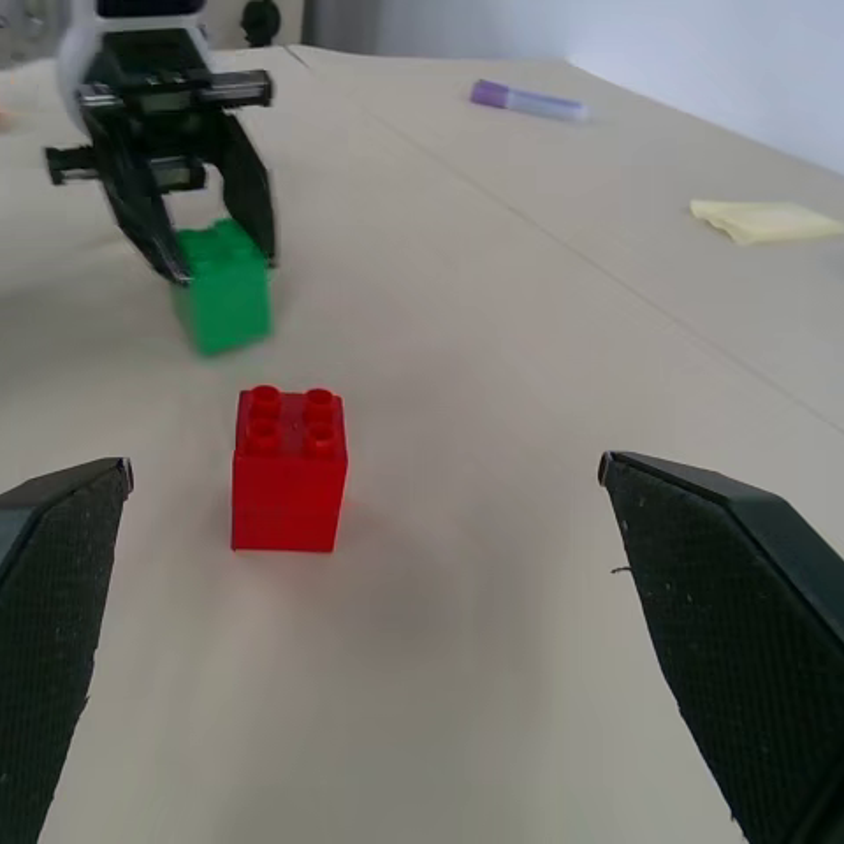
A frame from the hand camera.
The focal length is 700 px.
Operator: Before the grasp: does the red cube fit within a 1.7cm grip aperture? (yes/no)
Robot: no
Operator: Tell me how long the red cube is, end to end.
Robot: At its longest, the red cube measures roughly 4.7cm.
